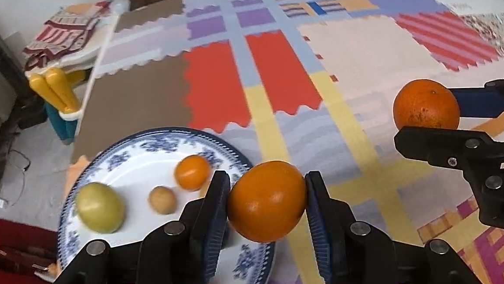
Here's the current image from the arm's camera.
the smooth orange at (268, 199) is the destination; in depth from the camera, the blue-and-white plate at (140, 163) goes closer
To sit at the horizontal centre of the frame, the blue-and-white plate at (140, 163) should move right.
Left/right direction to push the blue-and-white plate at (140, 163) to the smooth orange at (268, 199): right.
